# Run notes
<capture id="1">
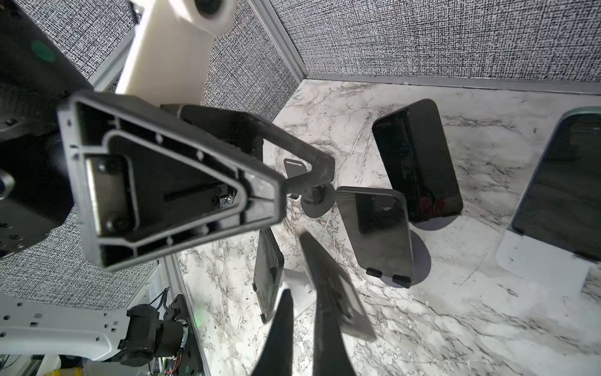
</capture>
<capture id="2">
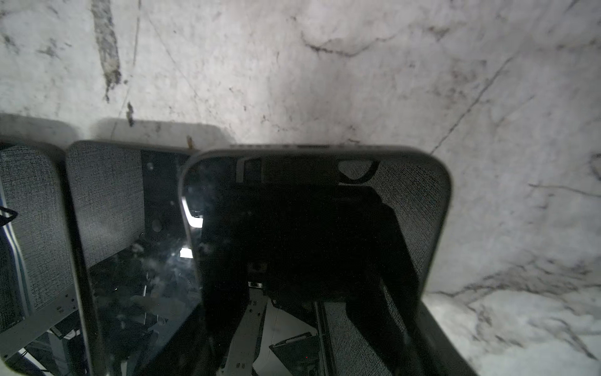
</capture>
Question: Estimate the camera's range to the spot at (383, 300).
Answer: 0.087 m

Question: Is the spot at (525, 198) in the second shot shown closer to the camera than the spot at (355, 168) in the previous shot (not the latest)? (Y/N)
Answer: Y

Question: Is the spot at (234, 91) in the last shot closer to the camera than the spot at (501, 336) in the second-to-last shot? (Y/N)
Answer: Y

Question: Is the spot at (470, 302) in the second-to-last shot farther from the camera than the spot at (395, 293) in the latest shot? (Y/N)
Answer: Y

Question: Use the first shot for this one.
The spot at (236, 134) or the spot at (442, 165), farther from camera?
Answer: The spot at (442, 165)

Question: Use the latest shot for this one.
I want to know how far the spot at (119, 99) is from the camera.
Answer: 0.094 m

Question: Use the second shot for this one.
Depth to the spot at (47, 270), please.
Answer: 0.112 m

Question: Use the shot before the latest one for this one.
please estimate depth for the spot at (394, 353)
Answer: 0.276 m

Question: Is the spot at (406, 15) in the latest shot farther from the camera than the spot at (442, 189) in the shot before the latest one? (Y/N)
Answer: N

